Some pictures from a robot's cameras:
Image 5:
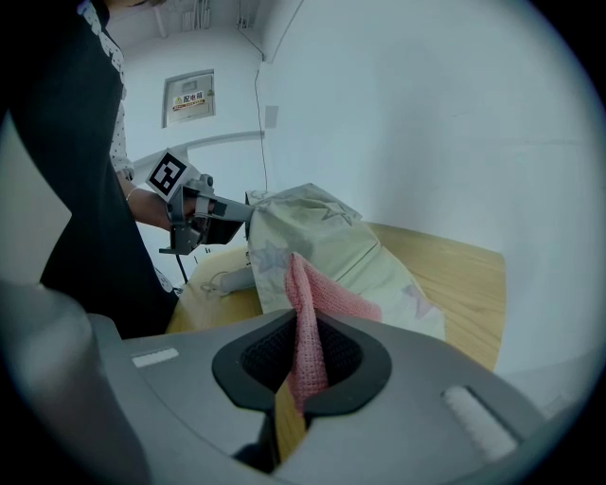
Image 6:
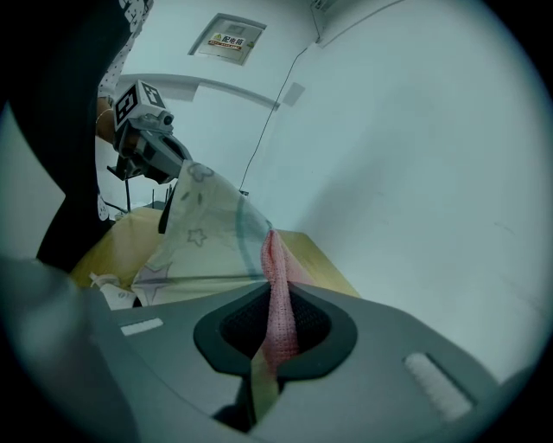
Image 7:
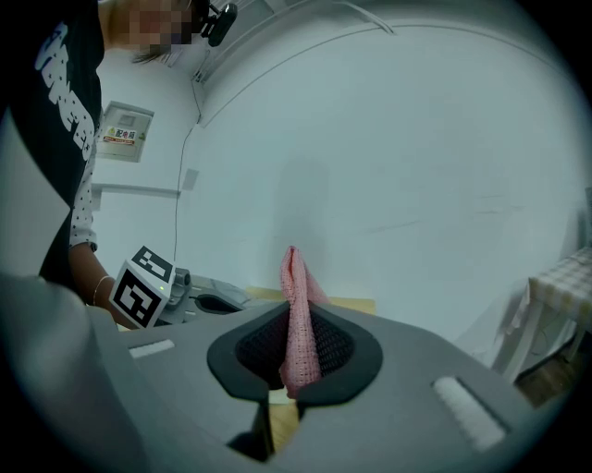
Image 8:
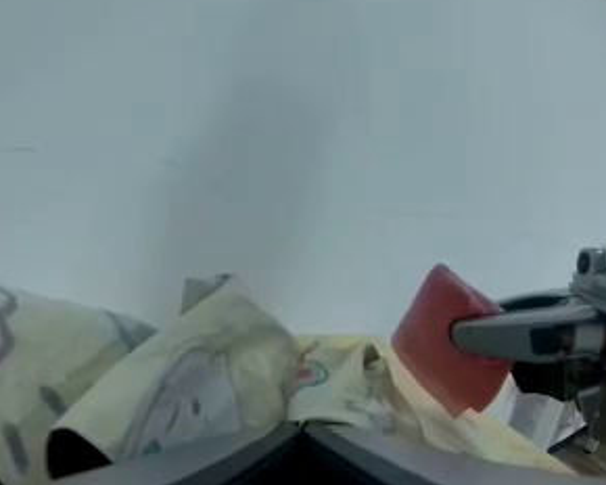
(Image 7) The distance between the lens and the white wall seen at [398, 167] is 14.3 inches.
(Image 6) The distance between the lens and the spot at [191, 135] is 31.7 inches.
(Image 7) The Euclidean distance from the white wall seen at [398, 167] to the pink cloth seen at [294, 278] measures 18.6 inches.
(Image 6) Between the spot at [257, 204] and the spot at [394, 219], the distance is 38.7 inches.
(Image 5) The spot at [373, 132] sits 14.8 inches from the camera.
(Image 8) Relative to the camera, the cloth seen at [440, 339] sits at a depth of 9.2 inches.
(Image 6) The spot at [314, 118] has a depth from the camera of 22.8 inches.
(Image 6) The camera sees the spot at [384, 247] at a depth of 10.0 inches.
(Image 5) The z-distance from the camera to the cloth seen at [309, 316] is 3.4 inches.
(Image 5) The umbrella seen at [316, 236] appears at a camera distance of 7.3 inches.
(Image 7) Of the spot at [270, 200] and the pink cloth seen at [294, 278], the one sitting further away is the spot at [270, 200].
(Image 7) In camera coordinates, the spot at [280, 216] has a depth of 23.6 inches.
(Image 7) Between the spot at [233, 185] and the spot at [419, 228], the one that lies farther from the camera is the spot at [233, 185].
